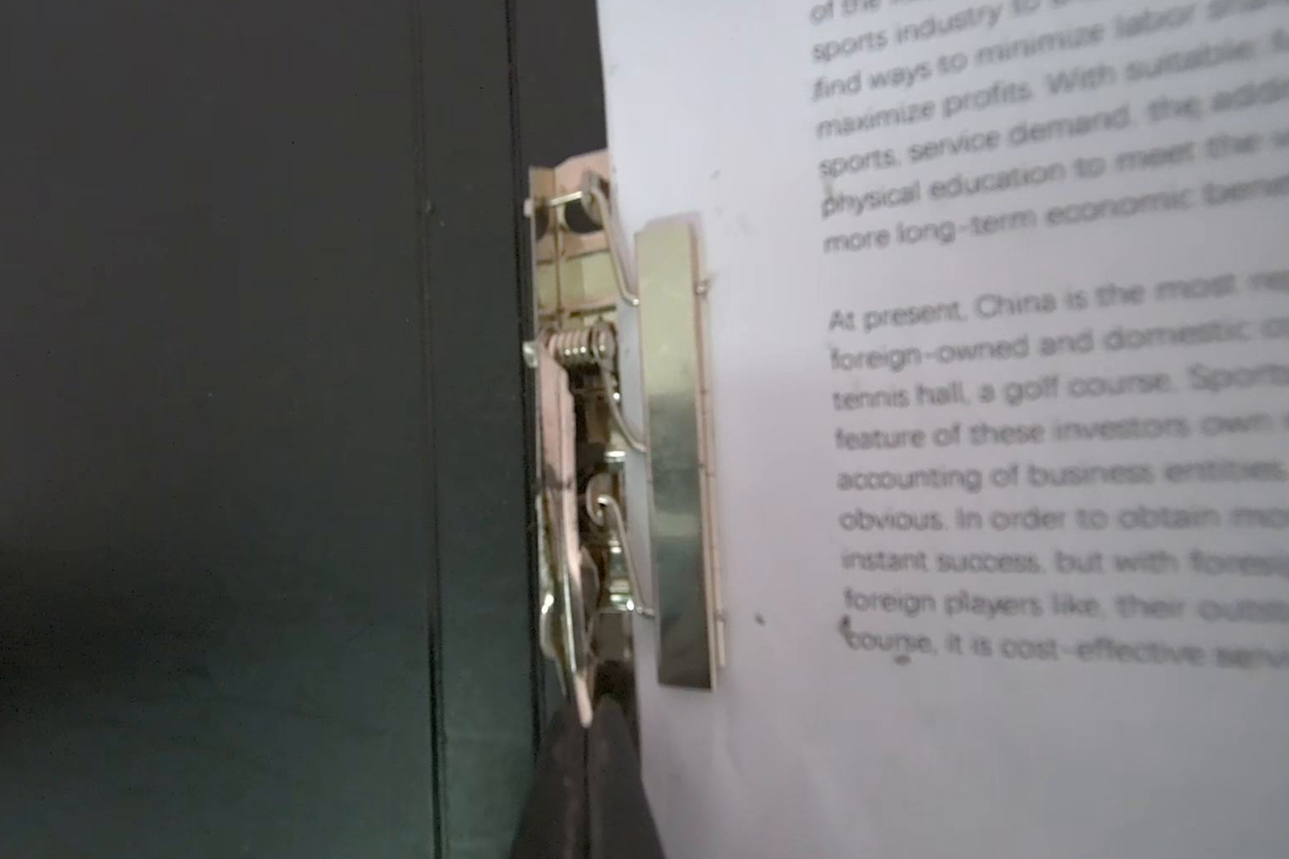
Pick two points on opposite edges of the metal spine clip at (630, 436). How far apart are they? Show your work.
Physical span ≈ 2.8 cm
Opposite edges: (535, 441), (704, 433)
Span in the image = √((704 − 535)² + (441 − 433)²) = 169 px
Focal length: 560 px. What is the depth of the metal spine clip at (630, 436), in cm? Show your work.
Depth = focal length × physical span ÷ span in the image = 560 × 2.8 ÷ 169 = 9.3 cm
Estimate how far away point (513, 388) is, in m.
0.098
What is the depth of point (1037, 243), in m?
0.079
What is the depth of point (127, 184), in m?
0.119
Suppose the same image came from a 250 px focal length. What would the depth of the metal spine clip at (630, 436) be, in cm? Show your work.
Depth = focal length × physical span ÷ span in the image = 250 × 2.8 ÷ 169 = 4.1 cm
